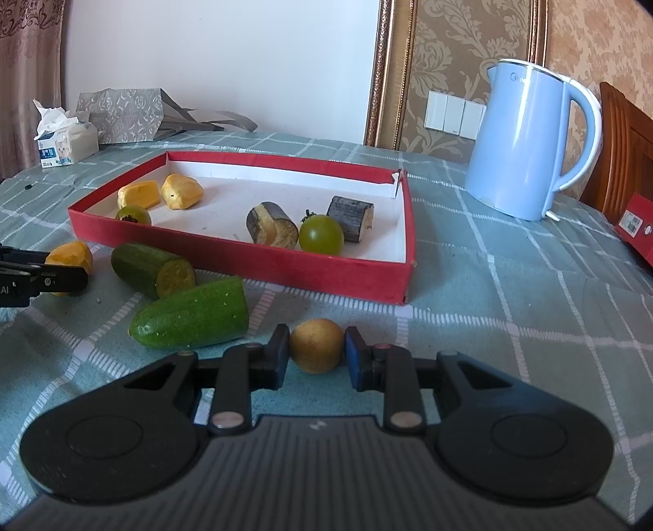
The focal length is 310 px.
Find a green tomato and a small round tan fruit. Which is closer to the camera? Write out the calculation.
Green tomato: at (320, 233), depth ≈ 22.4 cm
Small round tan fruit: at (318, 340), depth ≈ 12.9 cm
Comparison: 12.9 < 22.4
Closer: small round tan fruit
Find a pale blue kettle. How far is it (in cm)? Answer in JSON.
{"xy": [518, 155], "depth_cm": 35.0}
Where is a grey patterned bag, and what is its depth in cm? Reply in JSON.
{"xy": [123, 115], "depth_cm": 52.7}
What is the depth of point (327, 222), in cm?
22.7
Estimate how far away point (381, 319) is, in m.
0.19
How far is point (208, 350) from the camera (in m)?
0.16
